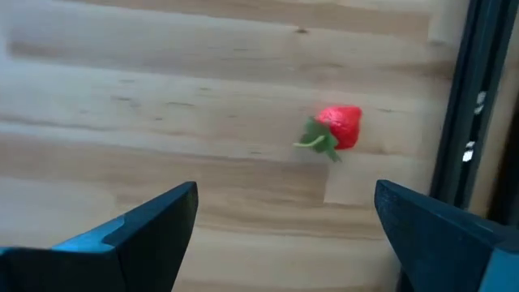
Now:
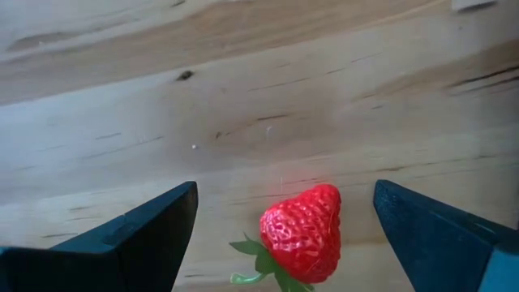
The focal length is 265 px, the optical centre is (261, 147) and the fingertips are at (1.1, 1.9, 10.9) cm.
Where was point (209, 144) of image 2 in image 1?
[300, 70]
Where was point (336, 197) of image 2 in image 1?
[360, 114]
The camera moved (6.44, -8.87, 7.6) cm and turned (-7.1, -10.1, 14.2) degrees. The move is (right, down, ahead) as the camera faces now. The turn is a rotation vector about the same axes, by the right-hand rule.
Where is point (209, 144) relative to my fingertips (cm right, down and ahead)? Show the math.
Same point in image 1: (300, 70)
Lens distortion: small
Without the rotation = (300, 70) rotated by (7.1, 10.1, -14.2) degrees = (326, 15)
Parallax in y = 15 − 144 = -129 px
Pixels from centre = 15 − 147 = -132 px
Depth = (focal length × move down − pixels from centre × move ahead) ÷ parallax = (265 × (-8.87) − (-132) × 7.6) ÷ (-129) = (-2350.55 − (-1003.2)) ÷ (-129) = -1347.35 ÷ (-129) = 10.4 cm
Right of the camera = (x − centre x) × depth ÷ focal length = (209 − 261) × 10.4 ÷ 265 = -2.0 cm
Down from the camera = (y − centre y) × depth ÷ focal length = (144 − 147) × 10.4 ÷ 265 = -0.1 cm
From the fingertips = (right, down, depth) − fingertips = (-2.0, -0.1, 10.4) − (1.1, 1.9, 10.9) = (-3.1, -2.0, -0.5) cm
Between the fingers? no
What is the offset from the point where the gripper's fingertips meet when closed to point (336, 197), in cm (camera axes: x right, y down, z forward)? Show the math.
Same point in image 1: (360, 114)
Lens distortion: small
Without the rotation = (360, 114) rotated by (7.1, 10.1, -14.2) degrees = (404, 43)
Parallax in y = 43 − 197 = -154 px
Pixels from centre = 43 − 147 = -104 px
Depth = (focal length × move down − pixels from centre × move ahead) ÷ parallax = (265 × (-8.87) − (-104) × 7.6) ÷ (-154) = (-2350.55 − (-790.4)) ÷ (-154) = -1560.15 ÷ (-154) = 10.1 cm
Right of the camera = (x − centre x) × depth ÷ focal length = (336 − 261) × 10.1 ÷ 265 = 2.9 cm
Down from the camera = (y − centre y) × depth ÷ focal length = (197 − 147) × 10.1 ÷ 265 = 1.9 cm
From the fingertips = (right, down, depth) − fingertips = (2.9, 1.9, 10.1) − (1.1, 1.9, 10.9) = (1.8, 0.0, -0.8) cm
Between the fingers? yes
